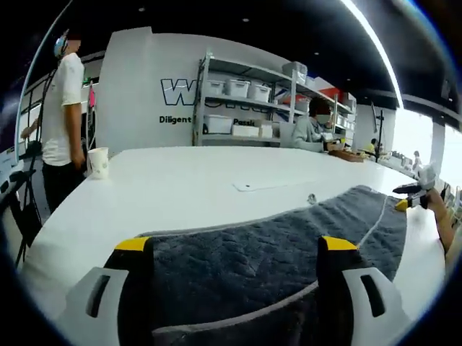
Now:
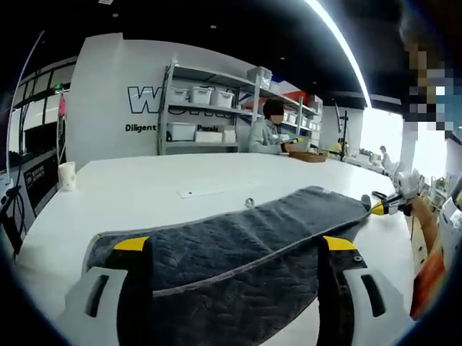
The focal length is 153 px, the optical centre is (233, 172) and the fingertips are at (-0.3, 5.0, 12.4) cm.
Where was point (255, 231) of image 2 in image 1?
[327, 230]
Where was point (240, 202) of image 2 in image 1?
[302, 198]
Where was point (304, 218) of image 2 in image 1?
[364, 217]
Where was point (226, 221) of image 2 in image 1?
[297, 219]
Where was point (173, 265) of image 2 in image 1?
[251, 275]
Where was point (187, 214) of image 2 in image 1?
[250, 210]
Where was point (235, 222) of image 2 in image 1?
[308, 220]
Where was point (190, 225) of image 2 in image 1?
[259, 223]
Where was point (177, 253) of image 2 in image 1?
[252, 259]
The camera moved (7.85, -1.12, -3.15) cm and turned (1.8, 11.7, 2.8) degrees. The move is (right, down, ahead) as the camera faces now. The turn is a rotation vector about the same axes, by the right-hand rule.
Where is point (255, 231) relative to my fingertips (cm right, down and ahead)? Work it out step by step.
Same point in image 1: (327, 230)
Lens distortion: too large to triangulate
Depth by eye ≈ 26.7 cm
Right of the camera ≈ 4.1 cm
Down from the camera ≈ 11.0 cm
From the fingertips = (right, down, depth) − fingertips = (4.1, 11.0, 26.7) − (-0.3, 5.0, 12.4) = (4.4, 6.0, 14.3) cm
Would closing now pinch that exact spot? no
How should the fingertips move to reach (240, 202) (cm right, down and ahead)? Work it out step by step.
Same point in image 1: (302, 198)
Lens distortion: too large to triangulate
Depth by eye ≈ 39.0 cm
Right of the camera ≈ 1.6 cm
Down from the camera ≈ 7.8 cm
From the fingertips = (right, down, depth) − fingertips = (1.6, 7.8, 39.0) − (-0.3, 5.0, 12.4) = (1.9, 2.8, 26.6) cm
Would closing now pinch that exact spot? no
